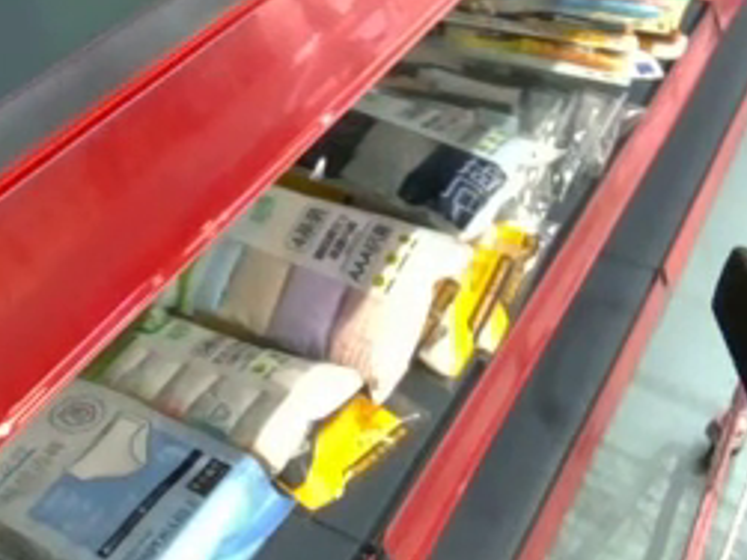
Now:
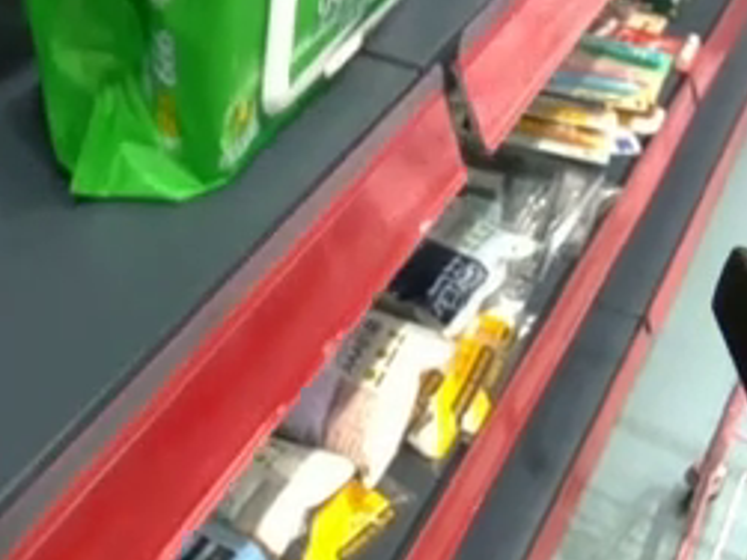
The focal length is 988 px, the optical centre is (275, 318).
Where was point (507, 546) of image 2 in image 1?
[520, 499]
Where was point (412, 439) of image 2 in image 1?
[424, 355]
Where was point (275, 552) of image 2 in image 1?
[274, 468]
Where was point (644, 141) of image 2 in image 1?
[666, 66]
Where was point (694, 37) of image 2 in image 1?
out of view
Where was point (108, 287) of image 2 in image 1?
out of view
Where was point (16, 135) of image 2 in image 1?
out of view
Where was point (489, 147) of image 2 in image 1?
out of view
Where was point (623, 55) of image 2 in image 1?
out of view
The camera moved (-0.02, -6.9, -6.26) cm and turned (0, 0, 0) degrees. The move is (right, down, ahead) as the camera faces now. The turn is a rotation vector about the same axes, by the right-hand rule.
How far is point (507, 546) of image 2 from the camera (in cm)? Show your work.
In image 1: (520, 499)
Lens distortion: small
With the camera's turn undone = (520, 499) rotated by (0, 0, 0) degrees = (520, 499)
Shift in y = 499 - 546 = -47 px
Pixels from centre = 499 - 318 = 181 px
Depth = (focal length · move down - pixels from centre · move ahead) / shift = (988 · (-6.9) - 181 · (-6.26)) / (-47) = (-6817.2 - (-1133.06)) / (-47) = -5684.14 / (-47) = 120.9 cm
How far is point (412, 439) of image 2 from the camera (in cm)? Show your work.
In image 1: (424, 355)
Lens distortion: small
With the camera's turn undone = (424, 355) rotated by (0, 0, 0) degrees = (424, 355)
Shift in y = 355 - 439 = -84 px
Pixels from centre = 355 - 318 = 37 px
Depth = (focal length · move down - pixels from centre · move ahead) / shift = (988 · (-6.9) - 37 · (-6.26)) / (-84) = (-6817.2 - (-231.62)) / (-84) = -6585.58 / (-84) = 78.4 cm
